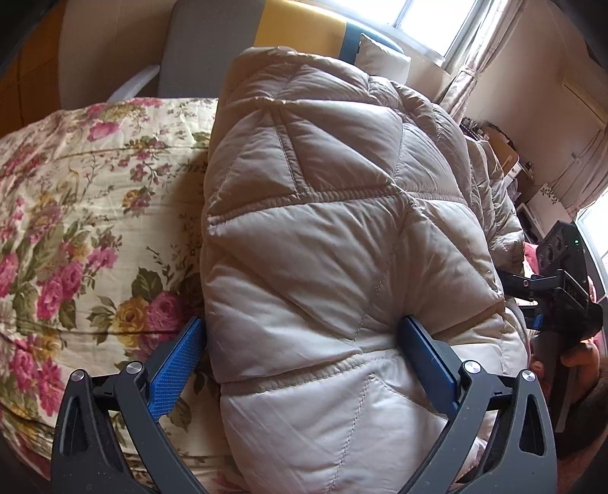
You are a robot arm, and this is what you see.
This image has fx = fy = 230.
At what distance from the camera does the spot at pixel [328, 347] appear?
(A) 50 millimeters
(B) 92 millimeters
(B) 92 millimeters
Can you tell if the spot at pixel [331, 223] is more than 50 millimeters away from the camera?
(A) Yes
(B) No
(A) Yes
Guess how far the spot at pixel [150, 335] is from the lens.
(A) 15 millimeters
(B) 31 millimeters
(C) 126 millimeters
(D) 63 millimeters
(C) 126 millimeters
